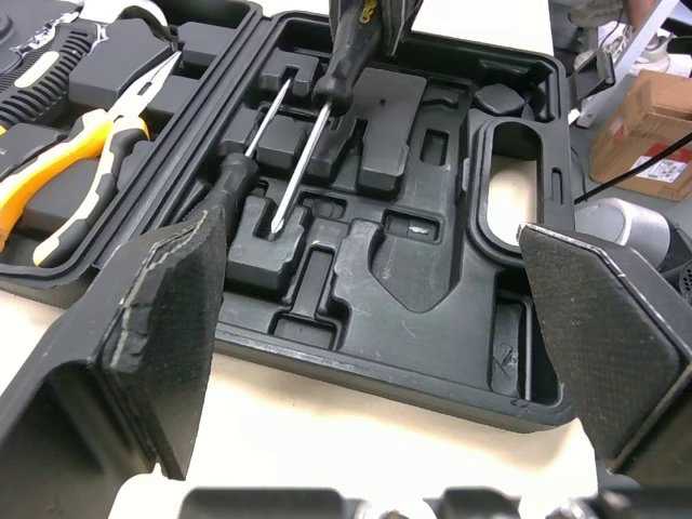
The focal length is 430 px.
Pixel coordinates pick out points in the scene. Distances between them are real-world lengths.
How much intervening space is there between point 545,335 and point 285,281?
118 mm

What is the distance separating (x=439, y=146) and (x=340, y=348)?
0.14m

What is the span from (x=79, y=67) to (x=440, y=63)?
213mm

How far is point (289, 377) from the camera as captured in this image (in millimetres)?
187

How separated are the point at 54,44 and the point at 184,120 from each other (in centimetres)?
10.4

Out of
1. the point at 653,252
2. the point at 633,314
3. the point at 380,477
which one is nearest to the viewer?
the point at 633,314

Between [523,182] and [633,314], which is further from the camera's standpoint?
[523,182]

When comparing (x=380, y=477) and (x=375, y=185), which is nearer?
(x=380, y=477)

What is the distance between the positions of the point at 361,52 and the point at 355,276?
0.367 feet

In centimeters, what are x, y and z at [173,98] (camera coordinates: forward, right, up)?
(22.9, -9.3, 8.7)

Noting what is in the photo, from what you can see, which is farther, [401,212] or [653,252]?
[653,252]

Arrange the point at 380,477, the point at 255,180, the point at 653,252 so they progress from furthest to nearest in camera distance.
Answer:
the point at 653,252, the point at 255,180, the point at 380,477

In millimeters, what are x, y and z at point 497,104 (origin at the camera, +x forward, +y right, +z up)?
(247, 89, 91)

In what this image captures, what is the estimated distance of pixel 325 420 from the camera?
0.18m

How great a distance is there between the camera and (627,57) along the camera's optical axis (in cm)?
115.5

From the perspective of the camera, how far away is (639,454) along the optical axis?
0.07 m

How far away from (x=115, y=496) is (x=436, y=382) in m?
0.11

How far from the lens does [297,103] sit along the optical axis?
250mm

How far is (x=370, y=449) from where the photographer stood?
0.17 meters

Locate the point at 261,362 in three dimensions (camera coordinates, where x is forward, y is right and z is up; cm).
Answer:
(17.3, -3.5, -4.2)

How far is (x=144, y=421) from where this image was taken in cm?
6.1

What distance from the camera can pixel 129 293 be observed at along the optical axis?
61 mm

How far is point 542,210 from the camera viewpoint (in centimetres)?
19.6
